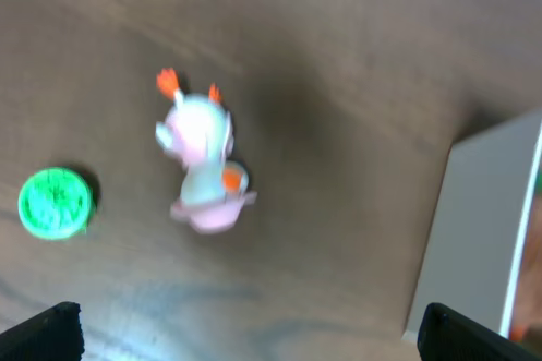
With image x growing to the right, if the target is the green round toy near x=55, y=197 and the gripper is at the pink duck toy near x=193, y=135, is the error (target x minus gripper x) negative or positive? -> negative
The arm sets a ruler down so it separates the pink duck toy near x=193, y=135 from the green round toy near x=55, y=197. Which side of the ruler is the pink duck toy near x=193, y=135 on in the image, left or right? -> right
